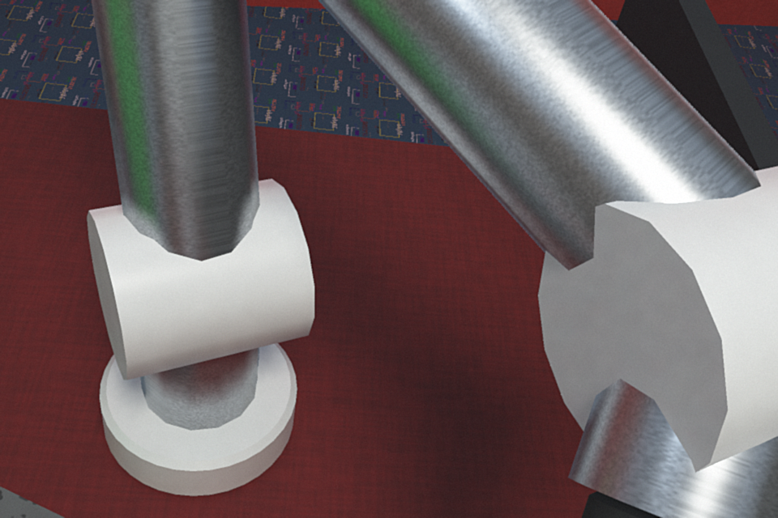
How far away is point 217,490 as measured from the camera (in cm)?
51.5

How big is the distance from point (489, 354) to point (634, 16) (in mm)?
282

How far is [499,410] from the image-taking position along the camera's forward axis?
593 mm

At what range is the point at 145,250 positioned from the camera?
41.9cm

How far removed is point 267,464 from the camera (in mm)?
529

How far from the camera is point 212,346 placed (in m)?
0.442

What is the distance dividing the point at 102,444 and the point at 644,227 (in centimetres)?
39.1

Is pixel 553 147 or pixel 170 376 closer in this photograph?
pixel 553 147

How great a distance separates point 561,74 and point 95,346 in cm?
41.1

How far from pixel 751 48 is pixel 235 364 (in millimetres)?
2802

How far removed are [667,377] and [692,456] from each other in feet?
0.076

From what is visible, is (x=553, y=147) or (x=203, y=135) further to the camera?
(x=203, y=135)

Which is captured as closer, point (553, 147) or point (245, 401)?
point (553, 147)

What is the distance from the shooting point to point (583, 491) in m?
0.558

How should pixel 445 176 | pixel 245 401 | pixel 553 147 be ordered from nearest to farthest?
pixel 553 147
pixel 245 401
pixel 445 176

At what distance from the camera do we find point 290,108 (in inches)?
90.47

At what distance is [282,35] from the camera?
8.312ft

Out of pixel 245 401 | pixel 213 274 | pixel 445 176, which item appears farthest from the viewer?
pixel 445 176

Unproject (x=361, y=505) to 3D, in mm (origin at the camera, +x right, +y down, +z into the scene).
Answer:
(-16, 147, 530)

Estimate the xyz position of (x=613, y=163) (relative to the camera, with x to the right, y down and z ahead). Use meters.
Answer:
(0.068, -0.029, 0.268)

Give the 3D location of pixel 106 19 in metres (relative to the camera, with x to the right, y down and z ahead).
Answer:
(-0.120, -0.102, 0.377)

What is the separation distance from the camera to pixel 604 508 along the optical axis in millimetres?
274

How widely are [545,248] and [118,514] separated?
0.325 meters
